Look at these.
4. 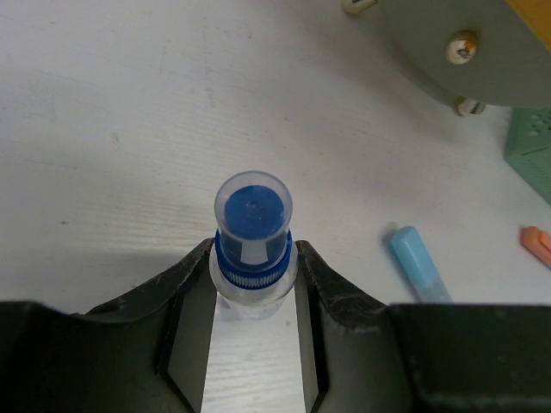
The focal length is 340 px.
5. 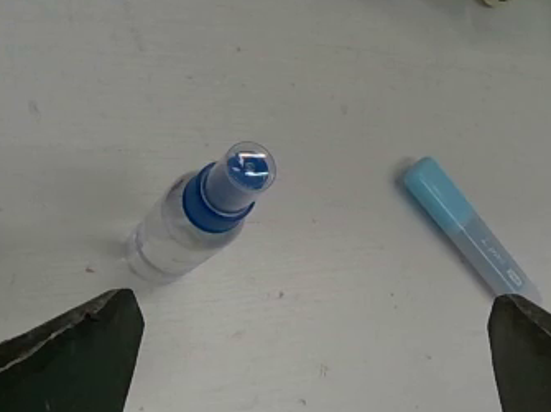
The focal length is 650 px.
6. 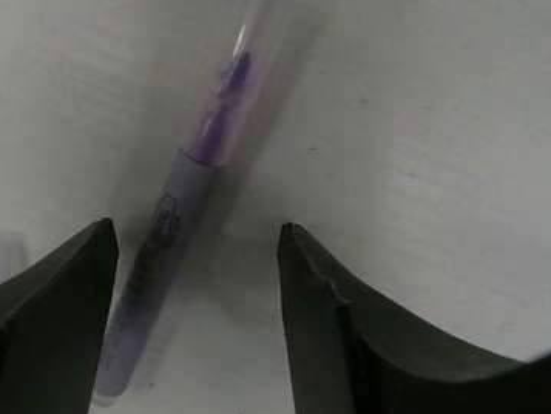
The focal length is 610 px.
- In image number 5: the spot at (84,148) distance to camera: 319 mm
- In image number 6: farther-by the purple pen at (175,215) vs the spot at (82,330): 32 mm
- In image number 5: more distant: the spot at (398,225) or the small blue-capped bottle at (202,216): the spot at (398,225)
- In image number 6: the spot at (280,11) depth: 126 mm
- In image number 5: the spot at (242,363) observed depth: 318 mm
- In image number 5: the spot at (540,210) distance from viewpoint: 418 mm
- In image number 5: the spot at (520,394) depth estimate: 121 mm
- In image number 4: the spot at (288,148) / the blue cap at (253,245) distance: 150 mm
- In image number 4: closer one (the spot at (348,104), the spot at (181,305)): the spot at (181,305)
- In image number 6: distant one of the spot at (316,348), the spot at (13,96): the spot at (13,96)
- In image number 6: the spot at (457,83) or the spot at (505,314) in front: the spot at (457,83)
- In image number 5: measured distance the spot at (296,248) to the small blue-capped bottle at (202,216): 127 mm
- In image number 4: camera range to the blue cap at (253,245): 98 mm
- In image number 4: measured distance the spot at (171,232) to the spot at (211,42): 130 mm
